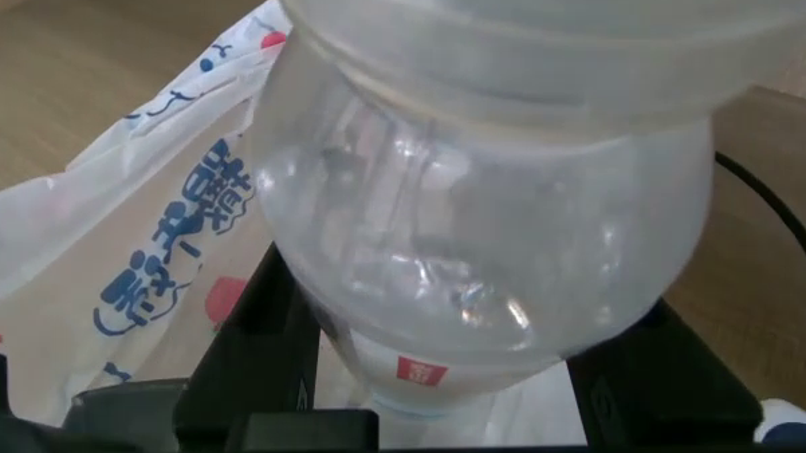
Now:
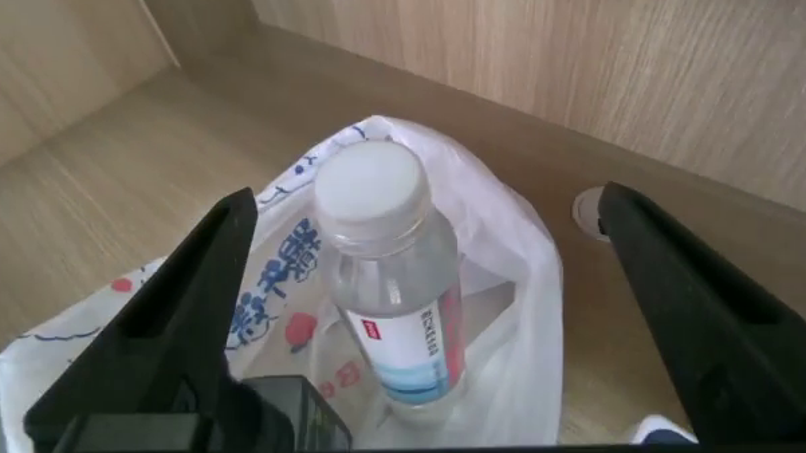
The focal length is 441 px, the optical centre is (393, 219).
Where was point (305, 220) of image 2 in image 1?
[220, 143]
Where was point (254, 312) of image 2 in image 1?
[150, 279]
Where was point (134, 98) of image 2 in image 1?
[11, 20]
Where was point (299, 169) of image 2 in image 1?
[207, 65]
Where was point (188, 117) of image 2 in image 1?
[82, 40]
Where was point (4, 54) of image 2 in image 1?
out of view
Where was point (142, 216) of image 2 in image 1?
[14, 163]
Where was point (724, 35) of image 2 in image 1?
out of view
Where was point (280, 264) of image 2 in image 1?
[187, 208]
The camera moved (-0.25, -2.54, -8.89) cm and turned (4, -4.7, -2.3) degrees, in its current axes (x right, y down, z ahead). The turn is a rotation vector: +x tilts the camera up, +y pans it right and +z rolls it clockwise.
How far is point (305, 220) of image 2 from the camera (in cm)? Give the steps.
Match in image 1: (220, 143)
Lens distortion: small
Corrected for the turn = (220, 143) rotated by (-4, 4.7, 2.3) degrees = (264, 170)
Disparity in y = 170 - 220 = -50 px
Pixels from centre = 170 - 219 = -49 px
Depth = (focal length · move down - pixels from centre · move ahead) / disparity = (441 · (-2.54) - (-49) · (-8.89)) / (-50) = (-1120.14 - 435.61) / (-50) = -1555.75 / (-50) = 31.1 cm
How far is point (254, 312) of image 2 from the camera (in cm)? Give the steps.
Match in image 1: (150, 279)
Lens distortion: small
Corrected for the turn = (150, 279) rotated by (-4, 4.7, 2.3) degrees = (190, 299)
Disparity in x = 190 - 254 = -64 px
Pixels from centre = 190 - 393 = -203 px
Depth = (focal length · move right - pixels from centre · move ahead) / disparity = (441 · (-0.25) - (-203) · (-8.89)) / (-64) = (-110.25 - 1804.67) / (-64) = -1914.92 / (-64) = 29.9 cm
